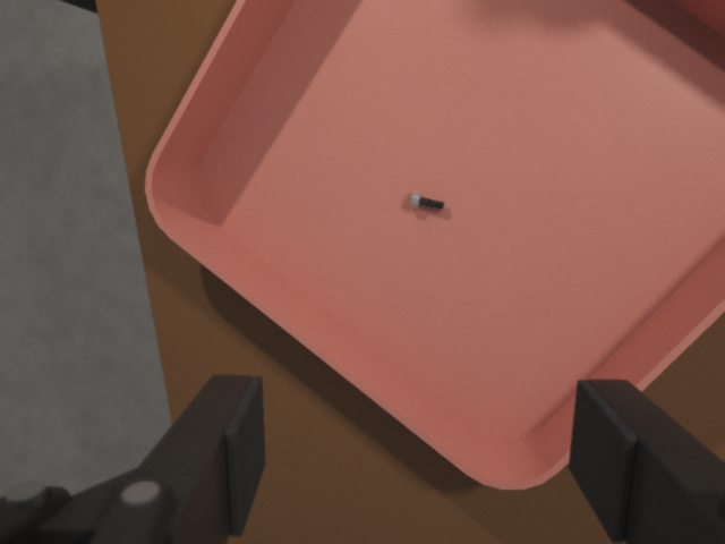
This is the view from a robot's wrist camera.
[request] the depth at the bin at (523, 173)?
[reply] It's about 357 millimetres away.
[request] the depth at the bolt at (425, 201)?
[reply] It's about 367 millimetres away.
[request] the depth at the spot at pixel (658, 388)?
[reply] It's about 367 millimetres away.
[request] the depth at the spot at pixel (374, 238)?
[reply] It's about 389 millimetres away.
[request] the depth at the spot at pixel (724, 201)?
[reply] It's about 333 millimetres away.
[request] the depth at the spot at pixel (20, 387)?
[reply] It's about 1623 millimetres away.
